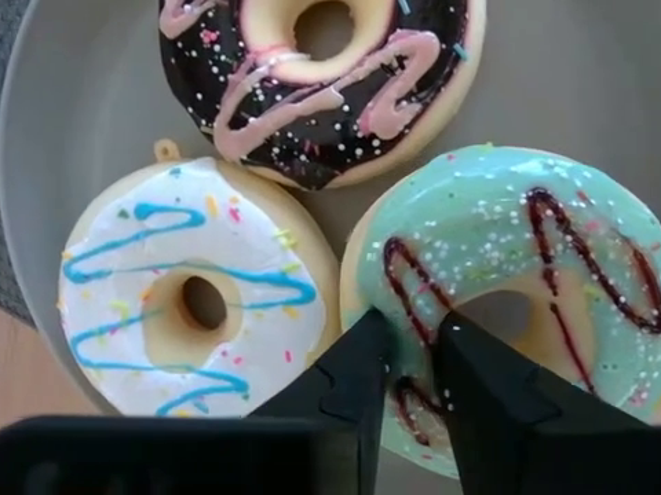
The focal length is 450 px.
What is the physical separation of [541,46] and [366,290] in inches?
3.29

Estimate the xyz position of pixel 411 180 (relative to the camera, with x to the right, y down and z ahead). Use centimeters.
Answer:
(1.8, -1.5, 10.0)

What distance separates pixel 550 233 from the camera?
93mm

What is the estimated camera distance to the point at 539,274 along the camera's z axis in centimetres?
9.5

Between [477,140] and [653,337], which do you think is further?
[477,140]

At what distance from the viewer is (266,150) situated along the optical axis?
0.108 m

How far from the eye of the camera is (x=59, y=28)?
0.130 m

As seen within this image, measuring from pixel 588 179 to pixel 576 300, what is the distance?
0.027 metres

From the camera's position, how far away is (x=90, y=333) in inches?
4.84

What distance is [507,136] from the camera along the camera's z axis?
0.123 m

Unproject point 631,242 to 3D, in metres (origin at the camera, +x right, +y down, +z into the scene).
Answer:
(0.065, -0.001, 0.091)

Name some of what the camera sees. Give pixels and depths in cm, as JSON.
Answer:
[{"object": "grey plate", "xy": [77, 125], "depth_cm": 13.5}]

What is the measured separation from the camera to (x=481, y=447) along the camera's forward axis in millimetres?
64

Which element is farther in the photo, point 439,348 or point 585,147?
point 585,147

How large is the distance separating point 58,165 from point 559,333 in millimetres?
146

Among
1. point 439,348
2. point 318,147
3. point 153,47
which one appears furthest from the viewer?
point 153,47

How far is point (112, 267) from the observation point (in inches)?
4.77

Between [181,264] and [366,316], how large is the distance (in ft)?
0.174
